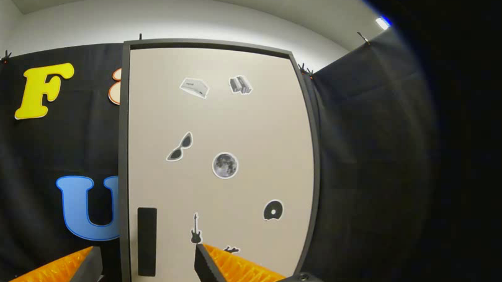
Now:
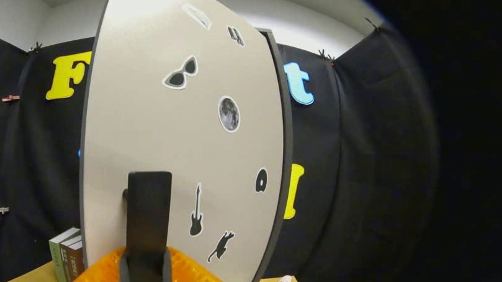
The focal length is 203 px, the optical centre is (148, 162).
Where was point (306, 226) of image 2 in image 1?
hidden
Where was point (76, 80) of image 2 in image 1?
[51, 96]
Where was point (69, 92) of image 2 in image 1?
[43, 111]
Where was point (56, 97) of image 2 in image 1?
[26, 117]
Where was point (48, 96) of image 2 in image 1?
[17, 115]
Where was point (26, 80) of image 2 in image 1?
out of view
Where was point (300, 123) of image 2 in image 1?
hidden
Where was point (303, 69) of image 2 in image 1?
hidden
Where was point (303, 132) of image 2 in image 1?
hidden
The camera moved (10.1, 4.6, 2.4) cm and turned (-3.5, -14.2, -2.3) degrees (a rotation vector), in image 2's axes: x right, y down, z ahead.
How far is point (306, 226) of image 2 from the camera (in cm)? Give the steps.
Match in image 1: hidden, so can't triangulate
Estimated depth: about 74.0 cm
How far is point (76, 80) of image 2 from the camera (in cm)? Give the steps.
Match in image 1: (51, 96)
Lens distortion: too large to triangulate
Estimated depth: about 86.1 cm
